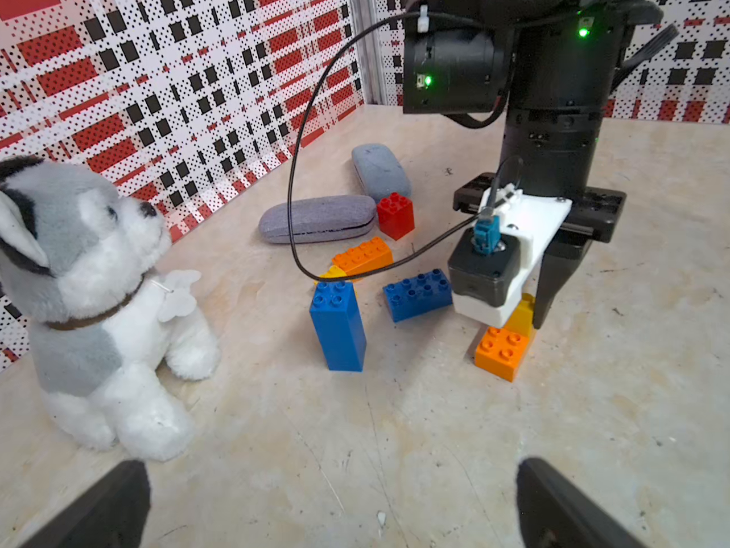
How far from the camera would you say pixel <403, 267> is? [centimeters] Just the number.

44.5

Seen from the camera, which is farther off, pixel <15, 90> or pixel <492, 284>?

pixel <15, 90>

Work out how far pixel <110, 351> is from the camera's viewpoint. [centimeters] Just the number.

28.2

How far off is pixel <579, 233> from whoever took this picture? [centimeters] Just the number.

27.0

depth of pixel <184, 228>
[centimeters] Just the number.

61.9

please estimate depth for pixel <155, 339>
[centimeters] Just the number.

31.4

